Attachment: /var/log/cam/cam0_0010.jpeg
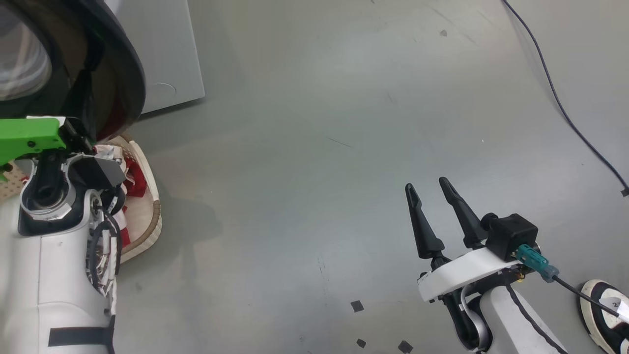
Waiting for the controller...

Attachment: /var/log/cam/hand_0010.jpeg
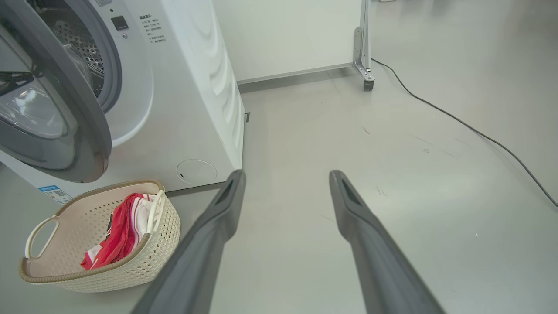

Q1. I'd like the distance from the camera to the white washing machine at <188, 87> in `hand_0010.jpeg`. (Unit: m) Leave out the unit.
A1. 0.458

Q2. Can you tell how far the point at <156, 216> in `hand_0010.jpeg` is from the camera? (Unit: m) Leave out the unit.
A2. 0.475

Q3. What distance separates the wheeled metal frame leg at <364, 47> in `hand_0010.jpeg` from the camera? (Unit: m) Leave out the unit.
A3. 1.026

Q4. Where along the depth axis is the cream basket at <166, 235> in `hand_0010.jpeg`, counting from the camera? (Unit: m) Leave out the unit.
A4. 0.494

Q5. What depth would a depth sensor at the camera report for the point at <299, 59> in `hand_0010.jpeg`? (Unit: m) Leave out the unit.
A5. 1.053

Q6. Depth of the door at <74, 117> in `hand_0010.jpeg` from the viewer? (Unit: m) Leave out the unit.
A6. 0.300

